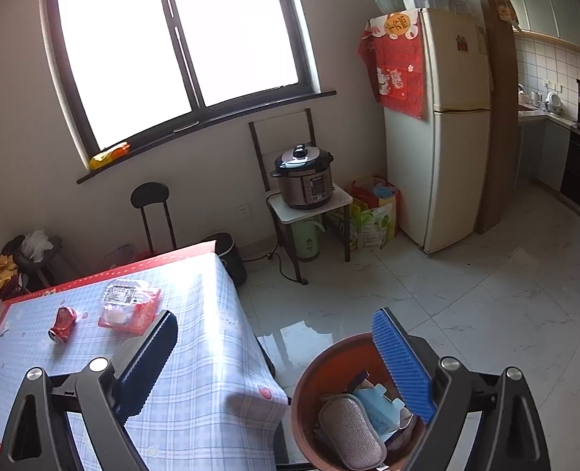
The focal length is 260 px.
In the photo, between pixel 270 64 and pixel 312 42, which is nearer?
pixel 312 42

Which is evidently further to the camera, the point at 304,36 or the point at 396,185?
the point at 396,185

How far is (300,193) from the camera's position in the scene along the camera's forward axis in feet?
3.969

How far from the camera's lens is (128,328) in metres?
0.445

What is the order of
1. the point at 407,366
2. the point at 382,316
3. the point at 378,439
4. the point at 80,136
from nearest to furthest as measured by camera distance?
the point at 407,366, the point at 382,316, the point at 378,439, the point at 80,136

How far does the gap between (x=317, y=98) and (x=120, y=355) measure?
60.59 inches

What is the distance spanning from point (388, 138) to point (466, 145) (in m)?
0.491

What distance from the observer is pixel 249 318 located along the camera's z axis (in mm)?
1335

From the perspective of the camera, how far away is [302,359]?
1.087 metres

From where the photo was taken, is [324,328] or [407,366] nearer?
[407,366]

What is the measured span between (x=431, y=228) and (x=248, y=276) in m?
1.139

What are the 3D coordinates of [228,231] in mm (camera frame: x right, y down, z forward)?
(-391, -26, 1624)

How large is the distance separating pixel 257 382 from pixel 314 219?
3.963 feet

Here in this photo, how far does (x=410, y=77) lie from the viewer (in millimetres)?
999

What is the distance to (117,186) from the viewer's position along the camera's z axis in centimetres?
120.8

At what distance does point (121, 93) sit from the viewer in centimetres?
108.1

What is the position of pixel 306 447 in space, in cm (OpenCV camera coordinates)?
(2.9, 29.4, 27.2)

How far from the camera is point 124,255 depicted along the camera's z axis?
1367 millimetres

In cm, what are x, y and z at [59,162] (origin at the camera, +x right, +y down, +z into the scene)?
(-129.6, -42.5, 99.6)

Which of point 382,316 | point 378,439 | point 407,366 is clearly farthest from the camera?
point 378,439

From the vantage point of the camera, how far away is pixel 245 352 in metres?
0.401

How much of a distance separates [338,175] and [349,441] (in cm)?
154.1

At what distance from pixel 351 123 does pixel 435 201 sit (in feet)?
2.271
